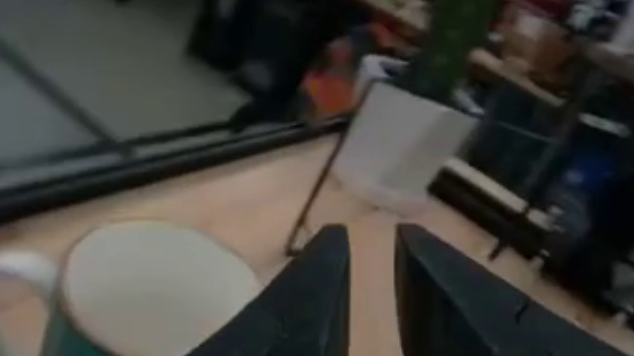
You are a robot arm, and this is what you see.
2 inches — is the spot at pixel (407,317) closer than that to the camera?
no

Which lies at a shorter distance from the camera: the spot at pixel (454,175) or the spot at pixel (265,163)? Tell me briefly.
The closer one is the spot at pixel (265,163).

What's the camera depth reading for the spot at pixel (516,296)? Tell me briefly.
Looks like 3.0 inches.

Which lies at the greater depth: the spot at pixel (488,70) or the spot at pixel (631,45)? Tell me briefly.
My answer is the spot at pixel (488,70).

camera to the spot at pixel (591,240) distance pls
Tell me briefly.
Depth: 27.7 inches.

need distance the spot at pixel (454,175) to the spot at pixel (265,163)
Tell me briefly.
It's about 12.0 inches.

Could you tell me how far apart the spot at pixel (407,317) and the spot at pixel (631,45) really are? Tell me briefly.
Roughly 108.5 inches.

